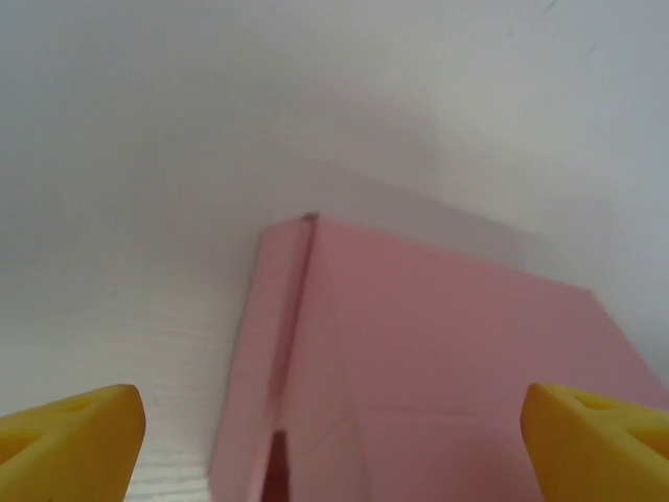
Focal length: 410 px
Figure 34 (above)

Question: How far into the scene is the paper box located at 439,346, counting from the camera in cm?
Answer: 12.6 centimeters.

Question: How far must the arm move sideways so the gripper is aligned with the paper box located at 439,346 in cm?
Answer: Right by 3.1 centimeters.

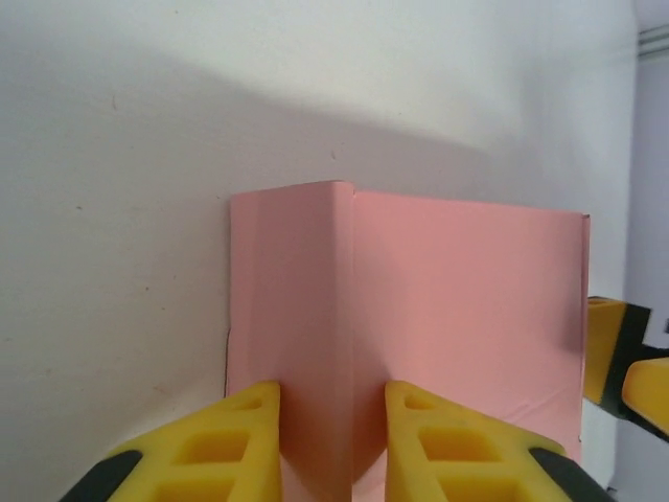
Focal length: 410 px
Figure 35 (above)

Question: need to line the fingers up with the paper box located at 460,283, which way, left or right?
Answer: Right.

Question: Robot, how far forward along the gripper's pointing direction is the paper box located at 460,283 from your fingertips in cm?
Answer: 3.1 centimeters.

